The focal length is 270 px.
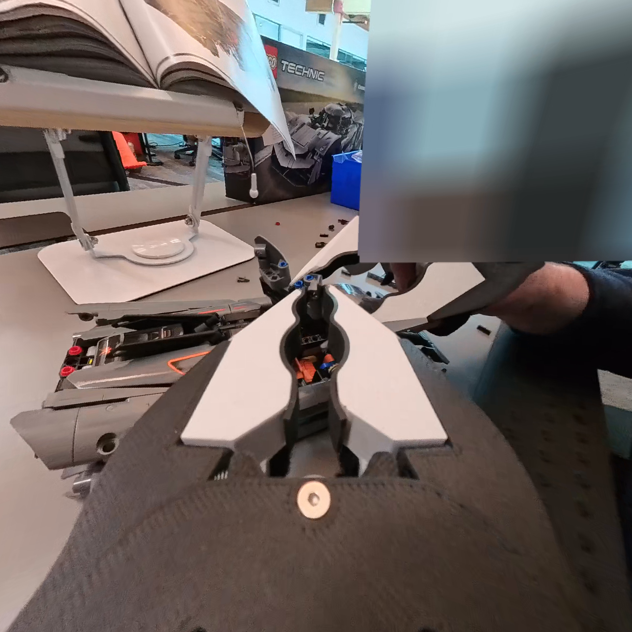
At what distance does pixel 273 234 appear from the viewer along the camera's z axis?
0.474 m

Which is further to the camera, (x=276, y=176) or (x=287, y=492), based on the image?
(x=276, y=176)

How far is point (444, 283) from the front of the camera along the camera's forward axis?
0.153 metres

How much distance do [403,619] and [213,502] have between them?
34 mm

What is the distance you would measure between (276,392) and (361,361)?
0.029m

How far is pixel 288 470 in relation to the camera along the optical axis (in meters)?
0.179

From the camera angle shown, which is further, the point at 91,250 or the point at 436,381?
the point at 91,250

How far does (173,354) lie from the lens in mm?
156

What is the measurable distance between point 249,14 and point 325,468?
563 mm

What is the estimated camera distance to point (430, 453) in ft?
0.199

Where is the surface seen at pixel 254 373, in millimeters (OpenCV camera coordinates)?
(-19, 17, 81)

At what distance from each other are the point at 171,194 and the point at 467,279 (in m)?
0.602

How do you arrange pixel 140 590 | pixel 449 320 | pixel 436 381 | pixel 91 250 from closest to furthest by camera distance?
1. pixel 140 590
2. pixel 436 381
3. pixel 449 320
4. pixel 91 250

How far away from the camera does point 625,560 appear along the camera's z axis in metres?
0.154

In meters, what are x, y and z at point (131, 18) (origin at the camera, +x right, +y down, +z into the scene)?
(-0.161, -0.259, 0.231)

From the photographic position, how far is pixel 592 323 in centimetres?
25.1

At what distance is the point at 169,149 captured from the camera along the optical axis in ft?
12.367

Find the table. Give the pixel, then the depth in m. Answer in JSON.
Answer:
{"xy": [27, 328], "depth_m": 0.238}
